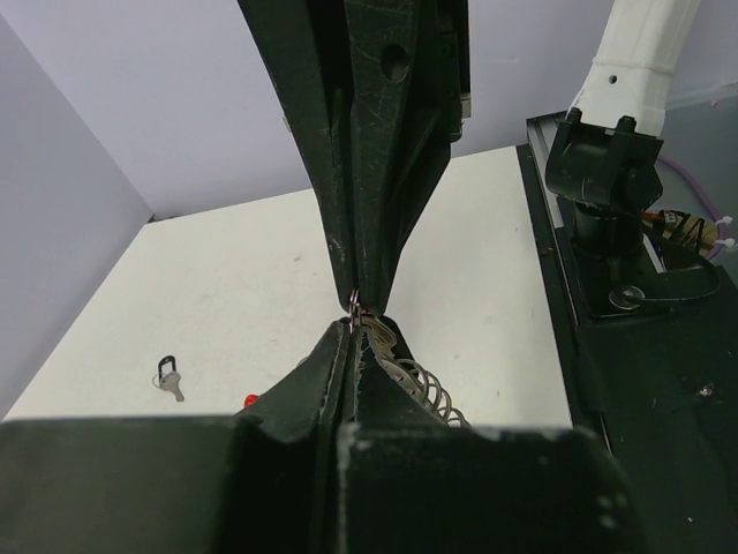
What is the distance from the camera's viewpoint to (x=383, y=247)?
151 mm

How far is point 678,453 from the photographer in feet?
1.081

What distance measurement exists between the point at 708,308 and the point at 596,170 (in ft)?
0.533

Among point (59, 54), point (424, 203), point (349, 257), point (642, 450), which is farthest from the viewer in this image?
point (59, 54)

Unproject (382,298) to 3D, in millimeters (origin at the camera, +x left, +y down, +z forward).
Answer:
(-5, 6, 158)

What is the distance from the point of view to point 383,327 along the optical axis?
0.161 m

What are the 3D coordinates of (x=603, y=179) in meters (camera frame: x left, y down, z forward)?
(-0.199, -0.086, 0.378)

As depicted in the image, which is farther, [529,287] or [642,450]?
[529,287]

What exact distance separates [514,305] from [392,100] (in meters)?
0.379

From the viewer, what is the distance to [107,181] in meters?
0.831

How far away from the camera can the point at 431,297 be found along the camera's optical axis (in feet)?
1.689

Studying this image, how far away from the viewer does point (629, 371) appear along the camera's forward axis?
0.385 m

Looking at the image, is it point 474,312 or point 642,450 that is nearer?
point 642,450

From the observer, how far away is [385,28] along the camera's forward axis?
0.123m

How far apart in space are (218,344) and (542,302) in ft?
1.268

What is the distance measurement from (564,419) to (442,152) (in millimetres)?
289

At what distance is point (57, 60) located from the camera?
721 mm

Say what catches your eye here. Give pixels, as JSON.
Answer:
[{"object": "silver coil", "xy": [429, 392]}]
